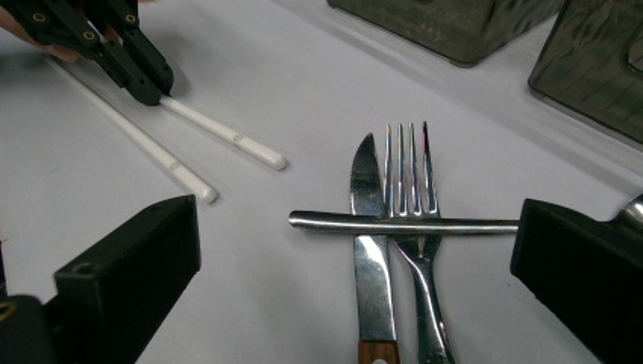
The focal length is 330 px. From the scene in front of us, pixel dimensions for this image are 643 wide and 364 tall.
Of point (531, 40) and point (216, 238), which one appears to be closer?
point (216, 238)

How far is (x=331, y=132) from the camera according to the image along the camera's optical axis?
18.5cm

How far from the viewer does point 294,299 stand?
0.424 feet

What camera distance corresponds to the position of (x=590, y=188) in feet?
0.481

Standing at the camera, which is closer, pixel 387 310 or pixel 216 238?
pixel 387 310

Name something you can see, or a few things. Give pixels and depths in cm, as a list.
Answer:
- knife [372, 251]: 13.5 cm

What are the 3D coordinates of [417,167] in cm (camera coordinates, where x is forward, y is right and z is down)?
(16.2, 4.7, -0.7)

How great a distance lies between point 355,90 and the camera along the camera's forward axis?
20.6 centimetres

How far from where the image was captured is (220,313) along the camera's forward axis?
129 millimetres

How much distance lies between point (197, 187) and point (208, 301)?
0.198 ft

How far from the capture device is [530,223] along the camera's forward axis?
0.273 feet

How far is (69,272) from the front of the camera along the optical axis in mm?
53

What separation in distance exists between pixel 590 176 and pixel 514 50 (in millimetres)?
105

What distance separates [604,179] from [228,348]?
17.7 cm

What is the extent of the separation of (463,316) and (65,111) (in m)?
0.273

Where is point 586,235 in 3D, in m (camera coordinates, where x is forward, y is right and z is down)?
(0.068, 0.055, 0.011)

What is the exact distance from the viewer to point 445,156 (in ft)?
0.545
